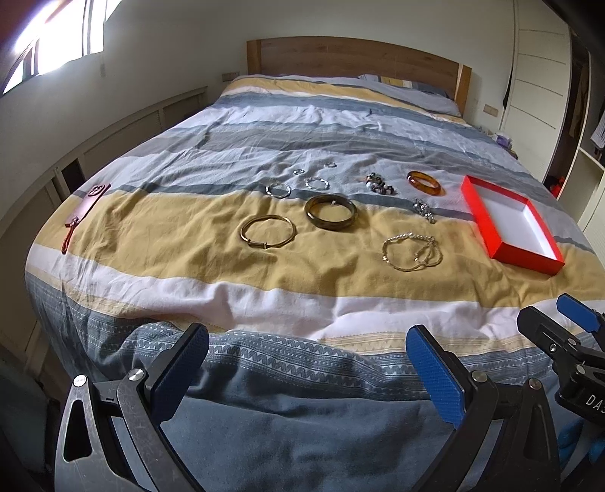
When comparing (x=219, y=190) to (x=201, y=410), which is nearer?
(x=201, y=410)

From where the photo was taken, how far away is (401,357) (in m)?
0.175

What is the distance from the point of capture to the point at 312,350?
0.600ft

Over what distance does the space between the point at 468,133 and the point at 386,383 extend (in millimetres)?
1384

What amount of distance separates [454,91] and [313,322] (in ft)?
7.157

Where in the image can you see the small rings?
(299, 171)

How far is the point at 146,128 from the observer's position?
112.6cm

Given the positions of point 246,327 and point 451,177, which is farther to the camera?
point 451,177

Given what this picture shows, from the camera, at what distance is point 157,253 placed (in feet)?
0.904

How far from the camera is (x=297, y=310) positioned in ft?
0.746

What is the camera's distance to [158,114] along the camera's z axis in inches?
46.81

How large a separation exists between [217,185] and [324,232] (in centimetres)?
22.3

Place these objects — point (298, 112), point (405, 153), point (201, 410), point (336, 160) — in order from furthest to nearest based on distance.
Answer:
point (298, 112) > point (405, 153) > point (336, 160) > point (201, 410)

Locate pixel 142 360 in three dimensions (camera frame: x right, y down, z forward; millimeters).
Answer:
(-160, 100, 169)

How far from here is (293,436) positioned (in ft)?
0.442

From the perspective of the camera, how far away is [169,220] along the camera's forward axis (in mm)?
320

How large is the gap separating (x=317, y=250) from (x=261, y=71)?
78.75 inches

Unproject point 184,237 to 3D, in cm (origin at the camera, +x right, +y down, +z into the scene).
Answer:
(-17.2, -2.9, 29.3)
